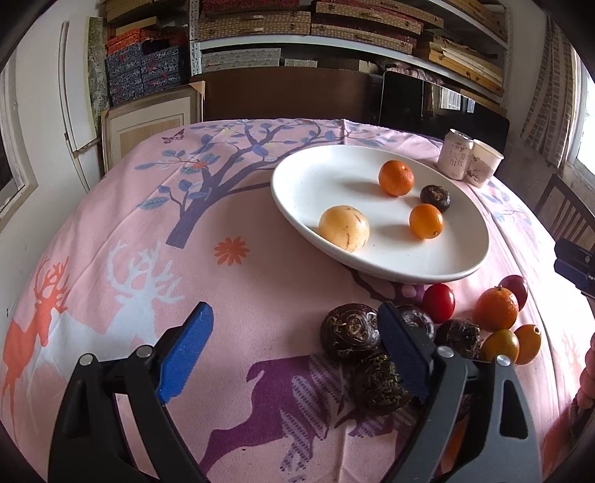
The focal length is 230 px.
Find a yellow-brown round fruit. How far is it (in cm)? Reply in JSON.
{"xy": [341, 225], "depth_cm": 17.3}
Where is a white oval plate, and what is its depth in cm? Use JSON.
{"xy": [312, 180], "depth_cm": 27.8}
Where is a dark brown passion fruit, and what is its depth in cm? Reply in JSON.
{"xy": [434, 195], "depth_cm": 24.4}
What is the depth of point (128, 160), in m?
0.339
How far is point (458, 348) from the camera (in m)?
0.115
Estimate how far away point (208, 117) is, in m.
0.949
